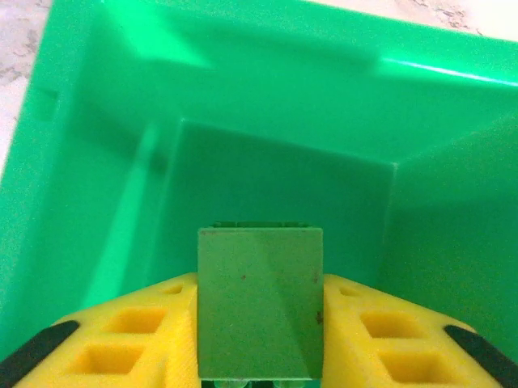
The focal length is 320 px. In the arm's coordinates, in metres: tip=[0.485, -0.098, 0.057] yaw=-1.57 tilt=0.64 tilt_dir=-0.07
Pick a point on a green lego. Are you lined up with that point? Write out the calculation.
Green lego: pixel (259, 315)
Spot straight below the gripper: (261, 291)
Error right in the picture ≈ -0.001 m
Error up in the picture ≈ -0.003 m
Picture right, in the arm's axes = (cos(yaw), sin(yaw)) = (cos(-1.57), sin(-1.57)) = (0.001, -1.000)
Picture up, in the arm's axes = (-sin(yaw), cos(yaw)) = (1.000, 0.001)
Move = error right × picture right + error up × picture up = -0.001 × (0.001, -1.000) + (-0.003) × (1.000, 0.001) = (-0.003, 0.001) m
New position = tip + move = (0.485, -0.098) + (-0.003, 0.001) = (0.482, -0.097) m
Distance to move = √((-0.003)² + 0.001²) = 0.003 m
Lined up (within 0.02 m)? 0.003 < 0.02, so yes
